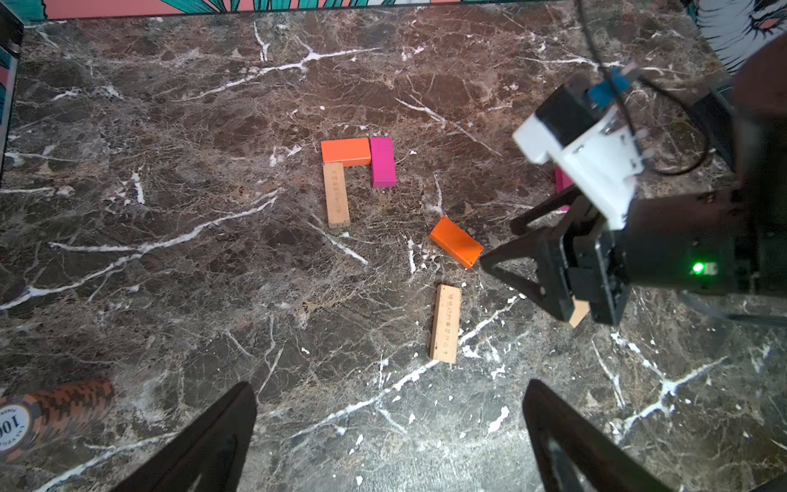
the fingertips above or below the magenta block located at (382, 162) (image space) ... below
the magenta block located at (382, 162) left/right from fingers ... left by 0.006 metres
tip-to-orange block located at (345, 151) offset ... left by 0.051 metres, up by 0.024 metres, forward by 0.290 metres
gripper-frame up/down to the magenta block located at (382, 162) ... up by 0.012 metres
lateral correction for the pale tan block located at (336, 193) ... left by 0.059 metres
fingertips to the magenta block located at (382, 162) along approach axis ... 0.287 metres
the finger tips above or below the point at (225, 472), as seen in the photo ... above
